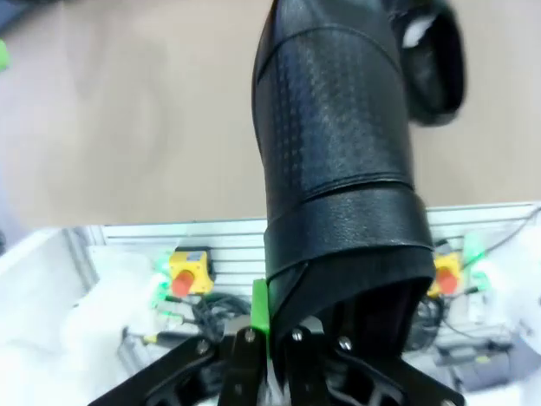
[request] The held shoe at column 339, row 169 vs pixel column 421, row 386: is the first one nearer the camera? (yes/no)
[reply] No
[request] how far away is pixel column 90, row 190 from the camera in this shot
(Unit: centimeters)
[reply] 45.6 cm
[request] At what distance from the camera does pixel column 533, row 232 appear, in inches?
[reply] 19.5 in
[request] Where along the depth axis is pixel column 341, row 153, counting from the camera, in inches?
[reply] 4.5 in
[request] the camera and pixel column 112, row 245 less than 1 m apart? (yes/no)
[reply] Yes
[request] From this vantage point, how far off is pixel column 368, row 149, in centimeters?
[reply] 11.5 cm
